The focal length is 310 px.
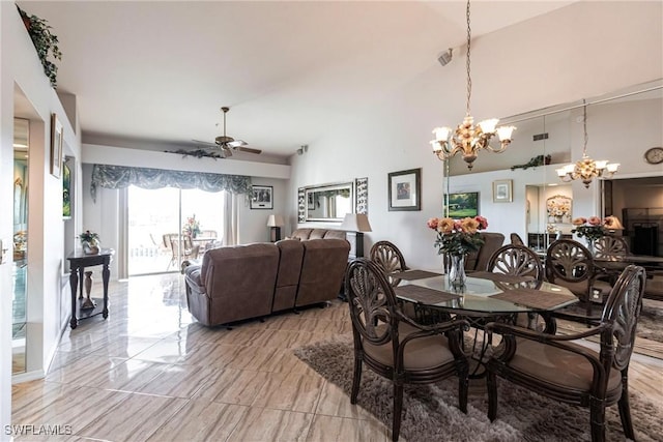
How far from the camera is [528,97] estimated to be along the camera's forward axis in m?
3.58

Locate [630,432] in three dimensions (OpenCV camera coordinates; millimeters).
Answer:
(1677, 1186, 1768)

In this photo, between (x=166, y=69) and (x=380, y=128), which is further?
(x=380, y=128)

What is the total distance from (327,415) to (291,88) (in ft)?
13.5

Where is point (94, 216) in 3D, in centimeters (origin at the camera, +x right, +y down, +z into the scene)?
(-454, -8, 604)

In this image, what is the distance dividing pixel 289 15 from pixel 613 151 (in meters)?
3.43

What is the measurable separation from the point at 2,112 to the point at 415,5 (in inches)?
136

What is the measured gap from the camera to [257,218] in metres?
7.93

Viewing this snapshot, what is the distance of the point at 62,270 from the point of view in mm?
3502

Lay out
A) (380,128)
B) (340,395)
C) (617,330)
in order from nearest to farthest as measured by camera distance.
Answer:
1. (617,330)
2. (340,395)
3. (380,128)

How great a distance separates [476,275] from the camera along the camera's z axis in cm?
276

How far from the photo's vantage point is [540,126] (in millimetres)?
3555

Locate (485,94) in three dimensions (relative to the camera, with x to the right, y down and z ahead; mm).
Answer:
(1920, -1577, 3930)

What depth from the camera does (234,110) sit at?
512 cm

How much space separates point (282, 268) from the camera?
12.0 feet

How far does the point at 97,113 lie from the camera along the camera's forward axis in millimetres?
4910

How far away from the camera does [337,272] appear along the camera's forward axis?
4211 millimetres

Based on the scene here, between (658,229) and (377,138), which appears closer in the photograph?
(658,229)

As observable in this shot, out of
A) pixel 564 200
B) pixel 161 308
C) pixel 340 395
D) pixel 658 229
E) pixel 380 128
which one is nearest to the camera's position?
pixel 340 395

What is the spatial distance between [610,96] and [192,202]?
23.7ft

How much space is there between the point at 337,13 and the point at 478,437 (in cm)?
366

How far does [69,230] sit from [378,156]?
4.62 m

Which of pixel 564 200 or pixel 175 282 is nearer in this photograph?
pixel 564 200
